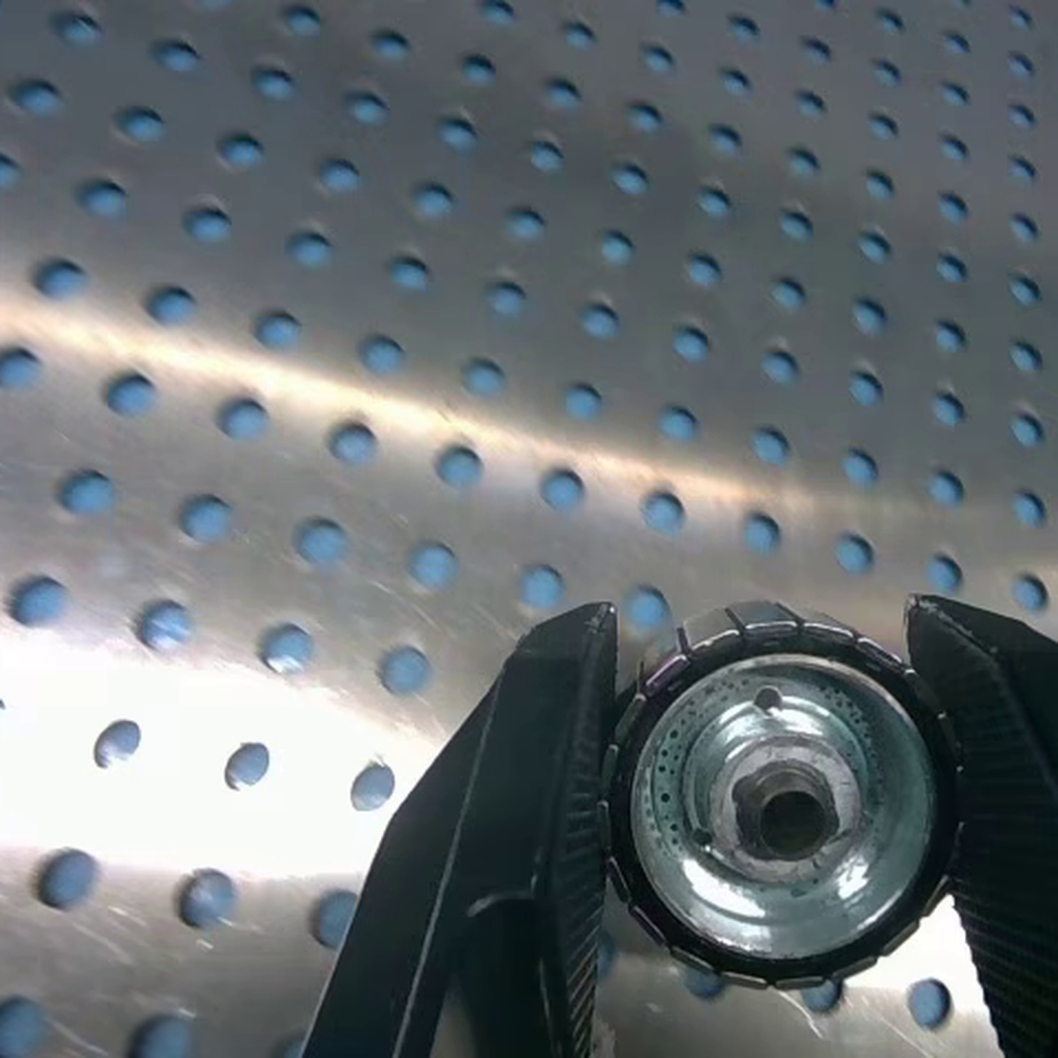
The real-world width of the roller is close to 35 millimeters.
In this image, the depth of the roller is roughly 81 millimeters.
